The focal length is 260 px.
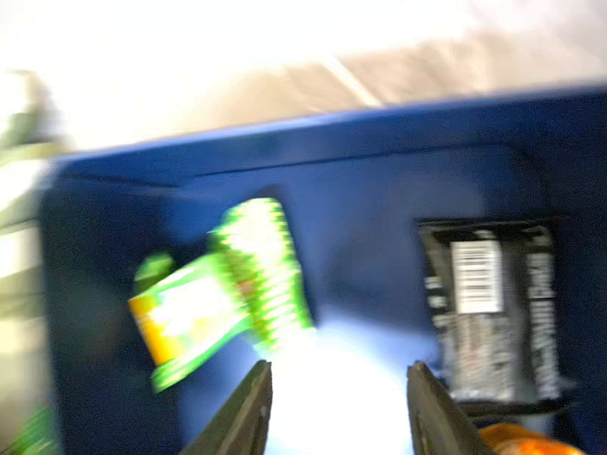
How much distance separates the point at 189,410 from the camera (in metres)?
0.149

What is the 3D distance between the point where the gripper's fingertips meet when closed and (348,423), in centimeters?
5.2

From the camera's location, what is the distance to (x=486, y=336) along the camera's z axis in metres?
0.096

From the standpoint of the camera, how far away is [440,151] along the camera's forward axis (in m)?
0.111

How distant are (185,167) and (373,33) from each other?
105 millimetres

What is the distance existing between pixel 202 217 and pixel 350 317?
0.091m

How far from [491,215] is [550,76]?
2.43 inches

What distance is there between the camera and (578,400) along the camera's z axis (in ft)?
0.295

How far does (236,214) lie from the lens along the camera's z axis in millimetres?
127

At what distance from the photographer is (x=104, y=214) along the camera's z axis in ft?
0.399

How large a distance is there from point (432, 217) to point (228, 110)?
0.375ft

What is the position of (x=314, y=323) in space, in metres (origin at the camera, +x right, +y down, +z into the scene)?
(0.006, 0.045, 0.128)

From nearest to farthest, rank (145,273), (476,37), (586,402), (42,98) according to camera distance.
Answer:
(586,402)
(476,37)
(145,273)
(42,98)

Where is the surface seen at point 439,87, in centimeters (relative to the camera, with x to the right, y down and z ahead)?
(6.3, -6.1, 11.2)

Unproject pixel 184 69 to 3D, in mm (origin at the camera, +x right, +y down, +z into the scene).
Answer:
(-62, -78, 144)

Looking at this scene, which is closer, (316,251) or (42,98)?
(316,251)

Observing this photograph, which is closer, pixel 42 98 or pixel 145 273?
pixel 145 273

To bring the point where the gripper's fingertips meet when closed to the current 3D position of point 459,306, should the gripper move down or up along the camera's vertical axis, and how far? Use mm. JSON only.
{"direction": "up", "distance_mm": 21}

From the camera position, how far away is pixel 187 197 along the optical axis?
0.478ft

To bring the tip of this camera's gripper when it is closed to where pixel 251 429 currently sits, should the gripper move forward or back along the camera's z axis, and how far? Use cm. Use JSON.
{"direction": "back", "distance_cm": 2.1}

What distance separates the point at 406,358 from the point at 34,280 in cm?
15.0

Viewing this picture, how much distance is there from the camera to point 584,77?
0.097m

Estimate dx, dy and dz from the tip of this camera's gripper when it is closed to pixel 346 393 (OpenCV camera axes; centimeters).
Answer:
(1.0, 2.6, 3.1)

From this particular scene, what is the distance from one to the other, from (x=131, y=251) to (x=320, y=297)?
0.092 metres

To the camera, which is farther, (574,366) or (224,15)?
(224,15)

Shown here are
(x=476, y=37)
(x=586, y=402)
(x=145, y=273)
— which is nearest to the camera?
(x=586, y=402)

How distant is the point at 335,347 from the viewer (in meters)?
0.125
